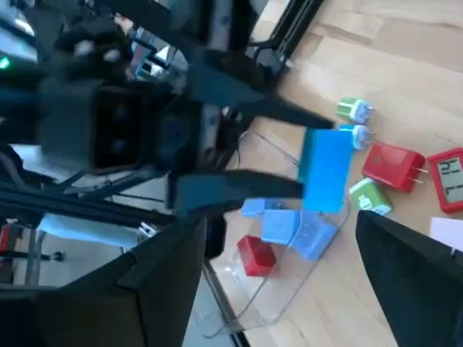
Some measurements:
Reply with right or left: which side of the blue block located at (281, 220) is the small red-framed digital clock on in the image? right
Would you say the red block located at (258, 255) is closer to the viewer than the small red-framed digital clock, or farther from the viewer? farther
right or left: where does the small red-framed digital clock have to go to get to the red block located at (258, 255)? left
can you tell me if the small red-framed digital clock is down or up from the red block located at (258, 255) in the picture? up
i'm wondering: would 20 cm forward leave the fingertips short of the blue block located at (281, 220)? yes
